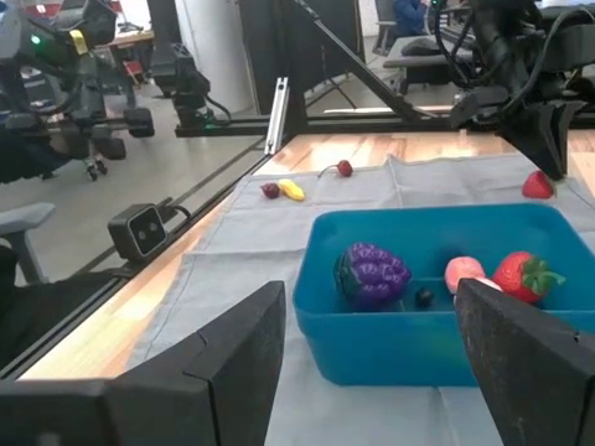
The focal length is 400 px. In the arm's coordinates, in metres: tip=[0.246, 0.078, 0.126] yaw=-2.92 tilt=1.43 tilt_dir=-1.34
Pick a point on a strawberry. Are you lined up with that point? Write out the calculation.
Strawberry: at (528, 275)
Where the gripper would land if lowered vertically: below the picture
Offset right in the picture ~ 0.120 m
Offset up in the picture ~ 0.146 m
Picture right, in the arm's axes = (cos(yaw), sin(yaw)) = (cos(-2.92), sin(-2.92)) = (-0.976, -0.220)
Picture up, in the arm's axes = (-sin(yaw), cos(yaw)) = (0.220, -0.976)
Move = offset right * picture right + offset up * picture up = 0.120 * (-0.976, -0.220) + 0.146 * (0.220, -0.976) = (-0.085, -0.169) m
New position = tip + move = (0.246, 0.078) + (-0.085, -0.169) = (0.161, -0.091) m
Distance to move = sqrt((-0.085)**2 + (-0.169)**2) = 0.189 m
Lined up (within 0.02 m)? 0.189 >= 0.02, so no
